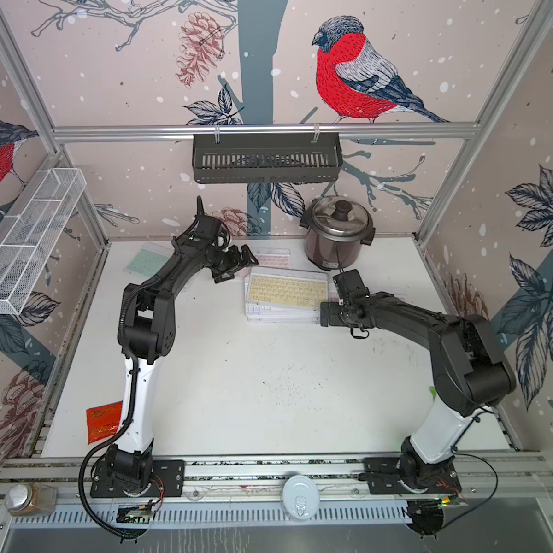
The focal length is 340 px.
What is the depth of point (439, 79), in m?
0.859
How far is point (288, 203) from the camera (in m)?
1.183
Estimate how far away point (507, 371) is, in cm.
49.6
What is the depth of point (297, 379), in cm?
89.9
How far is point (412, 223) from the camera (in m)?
1.217
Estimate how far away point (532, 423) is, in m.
0.807
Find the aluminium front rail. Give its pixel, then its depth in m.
(538, 479), 0.748 m
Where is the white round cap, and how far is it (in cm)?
(301, 494), 68.0 cm
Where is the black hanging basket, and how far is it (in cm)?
(217, 157), 95.5 cm
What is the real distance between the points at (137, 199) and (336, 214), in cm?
66.3
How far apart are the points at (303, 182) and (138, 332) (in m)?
0.753
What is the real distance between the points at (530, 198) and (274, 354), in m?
0.719
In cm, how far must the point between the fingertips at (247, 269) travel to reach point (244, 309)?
12.2
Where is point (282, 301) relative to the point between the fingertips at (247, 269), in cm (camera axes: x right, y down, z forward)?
10.7, 9.8, -0.5
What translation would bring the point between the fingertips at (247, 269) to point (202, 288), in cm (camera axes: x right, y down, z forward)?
-14.8, 6.3, 8.7
